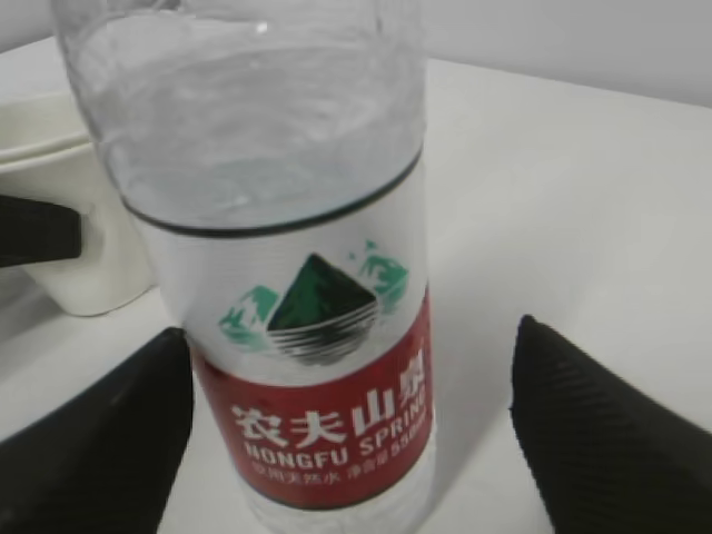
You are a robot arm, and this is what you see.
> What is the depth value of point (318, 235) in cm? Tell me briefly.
The depth is 9.4cm.
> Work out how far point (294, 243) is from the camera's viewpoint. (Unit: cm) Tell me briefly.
It's 9.4cm away.
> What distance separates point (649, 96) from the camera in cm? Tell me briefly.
Depth: 40.1cm.
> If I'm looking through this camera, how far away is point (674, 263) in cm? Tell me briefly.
The camera is 25.4cm from point (674, 263).
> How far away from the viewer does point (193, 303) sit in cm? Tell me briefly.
Estimated at 10.5cm.
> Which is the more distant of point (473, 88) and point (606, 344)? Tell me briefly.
Point (473, 88) is the more distant one.
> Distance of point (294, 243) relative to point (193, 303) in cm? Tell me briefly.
Roughly 2.6cm in a straight line.
